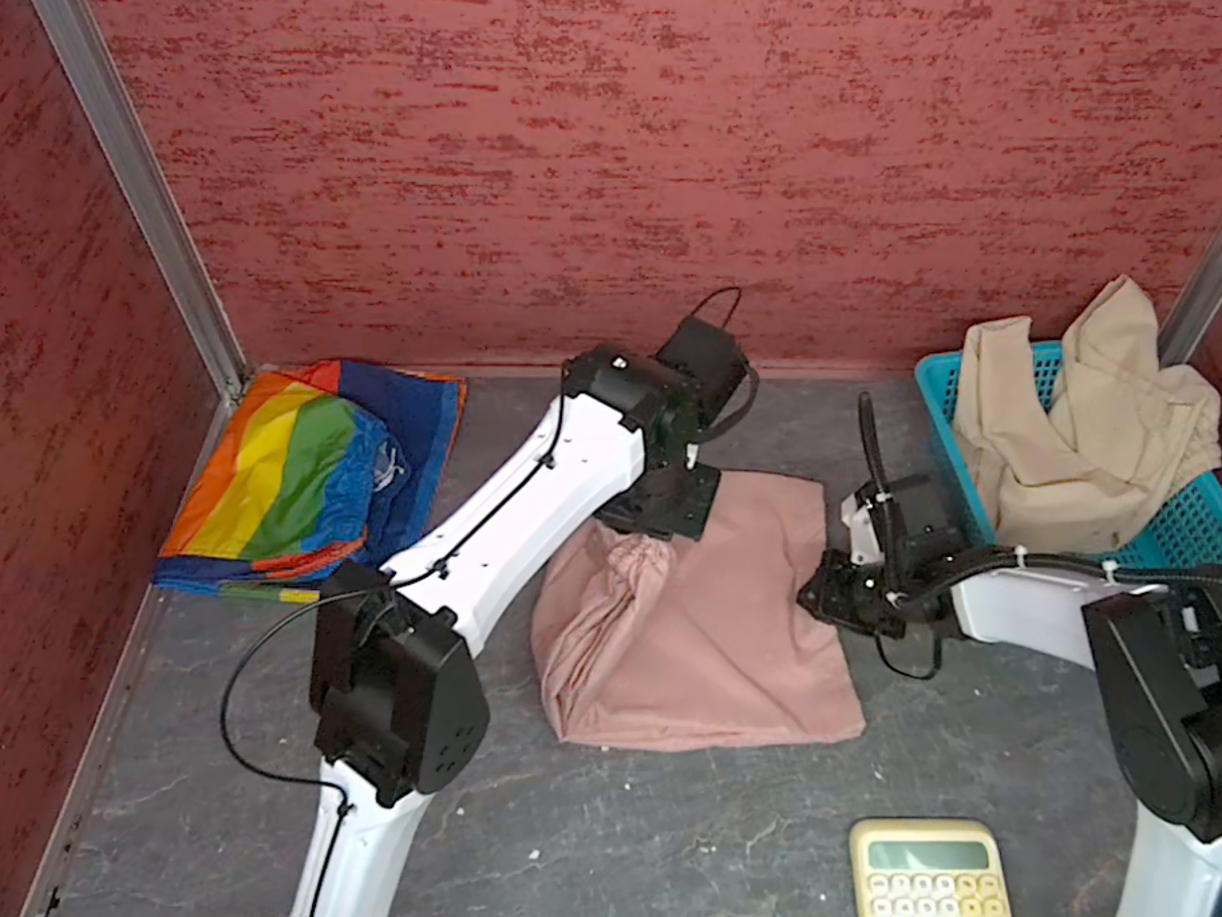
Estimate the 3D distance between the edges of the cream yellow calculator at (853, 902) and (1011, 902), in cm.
13.3
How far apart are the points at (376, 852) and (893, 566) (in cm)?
45.2
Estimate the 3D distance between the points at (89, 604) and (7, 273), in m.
0.334
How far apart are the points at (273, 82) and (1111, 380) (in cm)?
96.7
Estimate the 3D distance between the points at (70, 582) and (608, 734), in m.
0.540
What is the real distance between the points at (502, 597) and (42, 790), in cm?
62.4
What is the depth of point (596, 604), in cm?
89.4
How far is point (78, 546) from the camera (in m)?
0.948
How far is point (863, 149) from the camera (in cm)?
103.2
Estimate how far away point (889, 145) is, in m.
1.027
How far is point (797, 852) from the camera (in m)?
0.864
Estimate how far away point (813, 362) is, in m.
1.286
